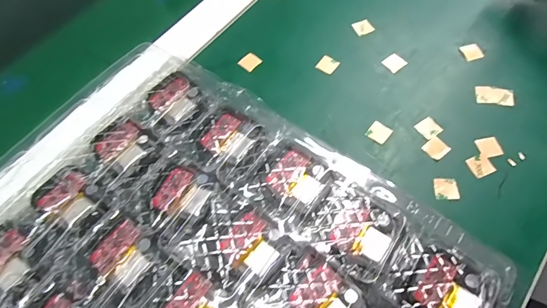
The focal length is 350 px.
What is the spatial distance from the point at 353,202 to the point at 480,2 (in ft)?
0.80

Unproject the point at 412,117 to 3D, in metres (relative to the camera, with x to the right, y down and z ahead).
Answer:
(0.107, -0.028, 0.268)

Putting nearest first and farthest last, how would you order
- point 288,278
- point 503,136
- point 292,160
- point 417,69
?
point 288,278 < point 292,160 < point 503,136 < point 417,69

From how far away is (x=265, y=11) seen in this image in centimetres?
32.9

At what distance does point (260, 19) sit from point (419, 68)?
0.15 meters

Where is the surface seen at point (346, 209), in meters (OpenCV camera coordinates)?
(0.043, 0.033, 0.204)

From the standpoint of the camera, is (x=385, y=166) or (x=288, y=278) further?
(x=385, y=166)

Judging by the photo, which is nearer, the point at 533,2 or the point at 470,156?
the point at 470,156

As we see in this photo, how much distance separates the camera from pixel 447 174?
0.810 feet

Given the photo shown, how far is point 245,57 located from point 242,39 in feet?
0.08

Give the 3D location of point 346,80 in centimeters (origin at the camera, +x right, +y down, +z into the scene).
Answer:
(6.1, -6.1, 28.8)

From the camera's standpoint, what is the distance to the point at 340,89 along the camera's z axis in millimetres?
284

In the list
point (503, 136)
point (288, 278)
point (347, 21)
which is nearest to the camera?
point (288, 278)

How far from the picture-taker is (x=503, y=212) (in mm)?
232

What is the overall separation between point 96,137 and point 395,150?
0.21 m

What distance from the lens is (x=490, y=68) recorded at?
0.29 m

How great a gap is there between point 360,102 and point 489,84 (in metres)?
0.10

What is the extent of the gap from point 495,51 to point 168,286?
1.018 feet

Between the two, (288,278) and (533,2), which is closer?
(288,278)

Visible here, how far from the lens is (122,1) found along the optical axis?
2.596ft

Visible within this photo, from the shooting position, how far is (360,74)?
0.29 meters

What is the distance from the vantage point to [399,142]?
0.26 meters

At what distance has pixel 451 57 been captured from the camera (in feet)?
0.96
